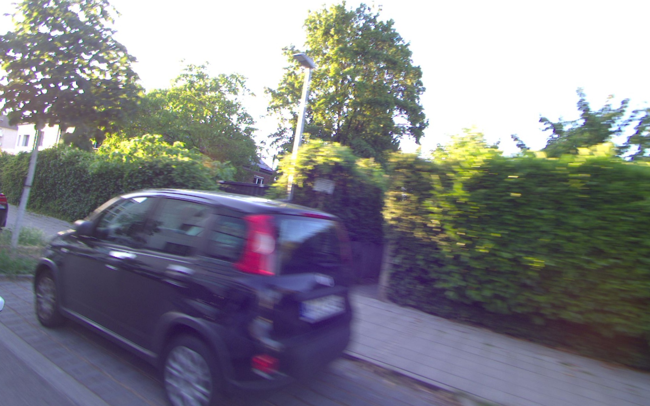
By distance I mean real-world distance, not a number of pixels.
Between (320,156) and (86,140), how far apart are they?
4.61 meters

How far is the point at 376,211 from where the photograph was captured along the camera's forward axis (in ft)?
30.1

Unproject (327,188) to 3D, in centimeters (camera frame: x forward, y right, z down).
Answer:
(737, 5, -30)

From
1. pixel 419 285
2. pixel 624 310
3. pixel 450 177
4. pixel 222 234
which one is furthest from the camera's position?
pixel 419 285

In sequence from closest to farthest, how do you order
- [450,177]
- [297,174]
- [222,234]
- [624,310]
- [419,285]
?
[222,234] < [624,310] < [450,177] < [419,285] < [297,174]

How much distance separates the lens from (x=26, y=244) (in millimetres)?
7001

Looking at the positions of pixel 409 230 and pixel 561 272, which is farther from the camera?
pixel 409 230

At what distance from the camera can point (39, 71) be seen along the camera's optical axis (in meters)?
5.09

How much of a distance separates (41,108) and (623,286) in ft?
29.9

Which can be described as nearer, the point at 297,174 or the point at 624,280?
the point at 624,280

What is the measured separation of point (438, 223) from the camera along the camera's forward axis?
5612 mm

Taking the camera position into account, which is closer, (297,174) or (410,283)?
(410,283)

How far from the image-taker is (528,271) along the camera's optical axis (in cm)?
490

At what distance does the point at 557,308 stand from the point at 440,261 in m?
1.68

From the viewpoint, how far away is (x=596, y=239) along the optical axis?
453 cm

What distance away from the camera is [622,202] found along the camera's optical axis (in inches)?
172

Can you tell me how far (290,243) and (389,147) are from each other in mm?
17301

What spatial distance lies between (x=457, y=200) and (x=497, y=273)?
4.09ft

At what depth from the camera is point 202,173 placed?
10710 mm

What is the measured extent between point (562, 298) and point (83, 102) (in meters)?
8.06

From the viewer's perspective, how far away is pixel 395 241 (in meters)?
6.10

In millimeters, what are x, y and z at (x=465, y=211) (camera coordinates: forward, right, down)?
(5285, 2174, 136)

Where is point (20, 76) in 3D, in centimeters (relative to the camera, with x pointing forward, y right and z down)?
(522, -459, -184)
